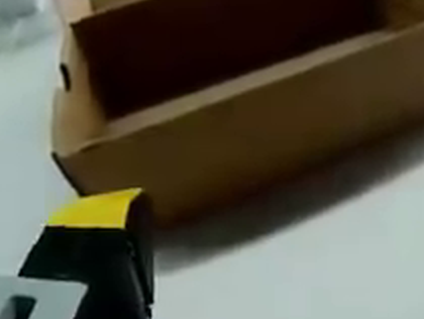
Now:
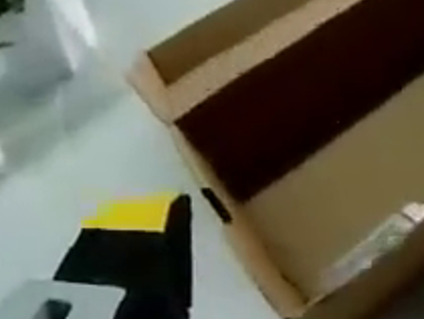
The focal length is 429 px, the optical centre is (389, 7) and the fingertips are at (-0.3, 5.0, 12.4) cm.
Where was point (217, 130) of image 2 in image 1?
[105, 44]
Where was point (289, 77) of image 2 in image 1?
[177, 22]
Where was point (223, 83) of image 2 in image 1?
[118, 6]
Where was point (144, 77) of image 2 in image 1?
[72, 0]
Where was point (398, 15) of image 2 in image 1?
out of view
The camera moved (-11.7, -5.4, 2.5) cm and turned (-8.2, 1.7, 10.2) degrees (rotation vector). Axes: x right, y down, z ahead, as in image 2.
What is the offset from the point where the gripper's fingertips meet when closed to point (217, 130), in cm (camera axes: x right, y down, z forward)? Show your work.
Match in image 1: (105, 44)
Lens distortion: too large to triangulate
Depth ≈ 26.5 cm
Right of the camera ≈ -11.7 cm
Down from the camera ≈ 8.3 cm
Offset = (right, down, depth) - fingertips = (-11.7, 8.3, 26.5) - (-0.3, 5.0, 12.4) = (-11.4, 3.3, 14.1) cm
Between the fingers? no
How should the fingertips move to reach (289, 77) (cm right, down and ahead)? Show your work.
Match in image 1: (177, 22)
Lens distortion: too large to triangulate
Depth ≈ 29.2 cm
Right of the camera ≈ -7.0 cm
Down from the camera ≈ 4.9 cm
Offset = (right, down, depth) - fingertips = (-7.0, 4.9, 29.2) - (-0.3, 5.0, 12.4) = (-6.7, -0.1, 16.8) cm
Between the fingers? no
